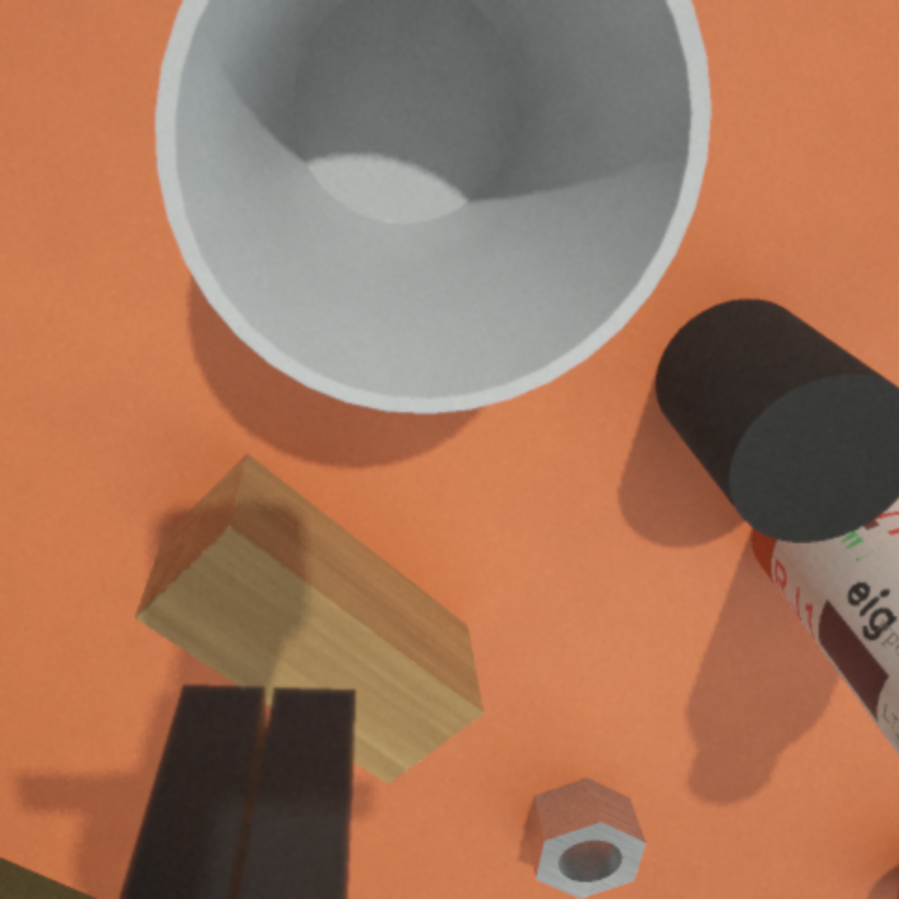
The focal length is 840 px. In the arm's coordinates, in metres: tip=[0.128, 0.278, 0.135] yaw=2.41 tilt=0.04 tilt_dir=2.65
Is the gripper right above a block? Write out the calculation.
Block: at (311, 617)
Spot straight below the gripper: (321, 278)
Offset right in the picture ≈ -0.002 m
Offset up in the picture ≈ -0.083 m
Picture right, in the arm's axes = (cos(yaw), sin(yaw)) = (cos(2.41), sin(2.41)) = (-0.744, 0.668)
Picture up, in the arm's axes = (-sin(yaw), cos(yaw)) = (-0.668, -0.744)
Move = offset right × picture right + offset up × picture up = -0.002 × (-0.744, 0.668) + (-0.083) × (-0.668, -0.744) = (0.057, 0.060) m
Target = tip + move = (0.128, 0.278) + (0.057, 0.060) = (0.185, 0.338) m
Length of the move = √(0.057² + 0.060²) = 0.083 m
Lined up (within 0.02 m)? 0.083 ≥ 0.02, so no
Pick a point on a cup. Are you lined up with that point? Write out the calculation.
Cup: at (431, 182)
Spot straight below the gripper: (321, 278)
Offset right in the picture ≈ 0.028 m
Offset up in the picture ≈ 0.027 m
Picture right, in the arm's axes = (cos(yaw), sin(yaw)) = (cos(2.41), sin(2.41)) = (-0.744, 0.668)
Picture up, in the arm's axes = (-sin(yaw), cos(yaw)) = (-0.668, -0.744)
Move = offset right × picture right + offset up × picture up = 0.028 × (-0.744, 0.668) + 0.027 × (-0.668, -0.744) = (-0.039, -0.001) m
Target = tip + move = (0.128, 0.278) + (-0.039, -0.001) = (0.089, 0.277) m
Length of the move = √((-0.039)² + (-0.001)²) = 0.039 m
Lined up (within 0.02 m)? 0.039 ≥ 0.02, so no
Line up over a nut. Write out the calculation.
Nut: at (585, 821)
Spot straight below the gripper: (321, 278)
Offset right in the picture ≈ 0.097 m
Offset up in the picture ≈ -0.198 m
Picture right, in the arm's axes = (cos(yaw), sin(yaw)) = (cos(2.41), sin(2.41)) = (-0.744, 0.668)
Picture up, in the arm's axes = (-sin(yaw), cos(yaw)) = (-0.668, -0.744)
Move = offset right × picture right + offset up × picture up = 0.097 × (-0.744, 0.668) + (-0.198) × (-0.668, -0.744) = (0.060, 0.212) m
Target = tip + move = (0.128, 0.278) + (0.060, 0.212) = (0.188, 0.490) m
Length of the move = √(0.060² + 0.212²) = 0.220 m
Lined up to begin with (within 0.02 m)? 0.220 ≥ 0.02, so no
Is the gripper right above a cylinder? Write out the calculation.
Cylinder: at (789, 420)
Spot straight below the gripper: (321, 278)
Offset right in the picture ≈ 0.109 m
Offset up in the picture ≈ -0.015 m
Picture right, in the arm's axes = (cos(yaw), sin(yaw)) = (cos(2.41), sin(2.41)) = (-0.744, 0.668)
Picture up, in the arm's axes = (-sin(yaw), cos(yaw)) = (-0.668, -0.744)
Move = offset right × picture right + offset up × picture up = 0.109 × (-0.744, 0.668) + (-0.015) × (-0.668, -0.744) = (-0.071, 0.084) m
Target = tip + move = (0.128, 0.278) + (-0.071, 0.084) = (0.057, 0.362) m
Length of the move = √((-0.071)² + 0.084²) = 0.110 m
Lined up (within 0.02 m)? 0.110 ≥ 0.02, so no
